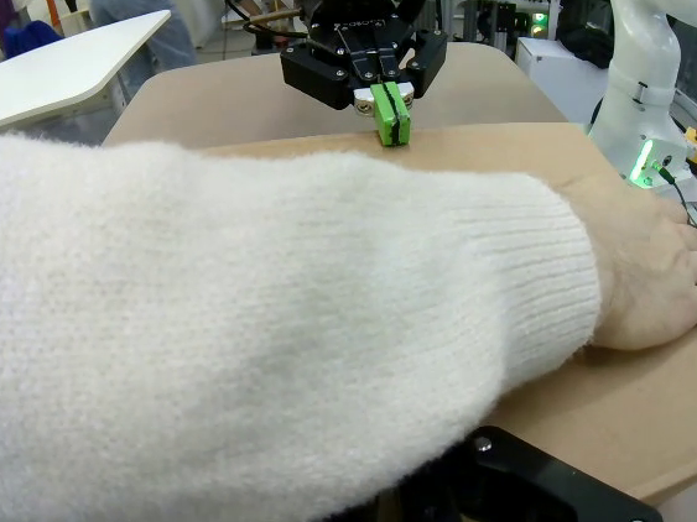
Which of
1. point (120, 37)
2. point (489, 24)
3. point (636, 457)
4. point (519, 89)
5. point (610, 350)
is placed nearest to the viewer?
point (636, 457)

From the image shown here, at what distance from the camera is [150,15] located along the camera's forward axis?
1.051m

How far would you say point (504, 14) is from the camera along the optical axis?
1787mm

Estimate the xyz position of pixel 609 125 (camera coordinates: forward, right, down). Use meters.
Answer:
(0.603, 0.413, -0.212)

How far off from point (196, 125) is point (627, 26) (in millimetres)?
617

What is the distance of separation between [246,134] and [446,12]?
165.1 cm

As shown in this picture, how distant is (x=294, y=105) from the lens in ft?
1.765

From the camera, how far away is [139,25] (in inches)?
38.58

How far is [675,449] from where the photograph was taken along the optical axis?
0.134 m

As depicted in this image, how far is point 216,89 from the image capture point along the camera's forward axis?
0.589 meters

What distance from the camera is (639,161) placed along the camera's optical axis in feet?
1.932

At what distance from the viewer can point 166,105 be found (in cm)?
56.9

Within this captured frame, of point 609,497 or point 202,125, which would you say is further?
point 202,125

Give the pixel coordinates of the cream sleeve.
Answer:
(229, 323)

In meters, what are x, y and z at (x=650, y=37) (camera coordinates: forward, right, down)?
(0.475, 0.430, -0.313)

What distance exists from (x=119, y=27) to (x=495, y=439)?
1322 millimetres

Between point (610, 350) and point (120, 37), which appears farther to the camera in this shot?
point (120, 37)

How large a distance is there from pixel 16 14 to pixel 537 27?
13.038ft
